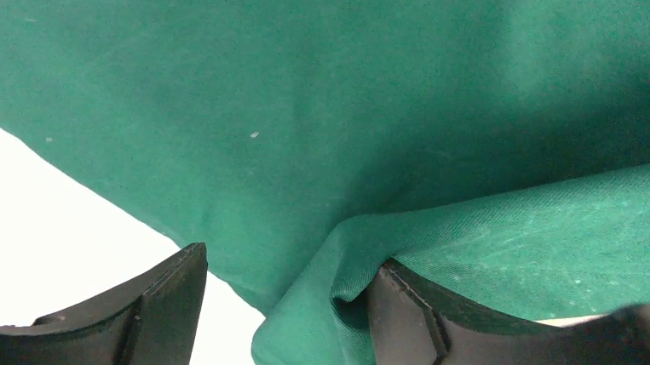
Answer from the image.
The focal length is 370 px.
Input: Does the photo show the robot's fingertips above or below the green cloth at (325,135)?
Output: Below
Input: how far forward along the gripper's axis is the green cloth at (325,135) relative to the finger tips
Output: ~2 inches
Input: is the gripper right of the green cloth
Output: No
